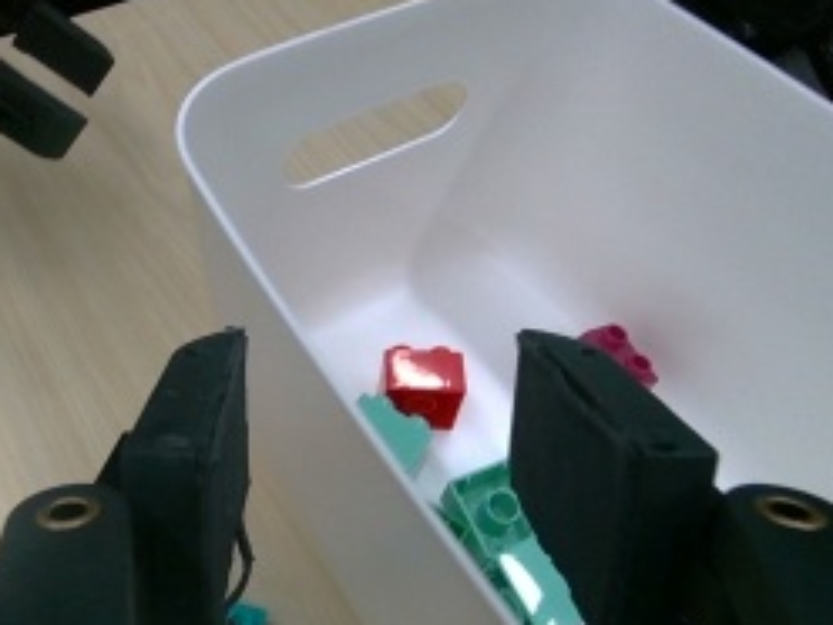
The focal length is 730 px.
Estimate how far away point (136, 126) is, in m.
0.42
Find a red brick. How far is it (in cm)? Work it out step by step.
Location: (424, 388)
Edges: (384, 388), (465, 388)
Apparent span = 465 - 384 = 81 px
True span: about 3.2 cm
Depth = focal length * true span / apparent span = 730 * 3.2 / 81 = 28.8 cm
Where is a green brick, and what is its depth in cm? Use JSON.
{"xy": [515, 556], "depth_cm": 26.0}
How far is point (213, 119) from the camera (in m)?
0.22
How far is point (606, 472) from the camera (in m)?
0.07
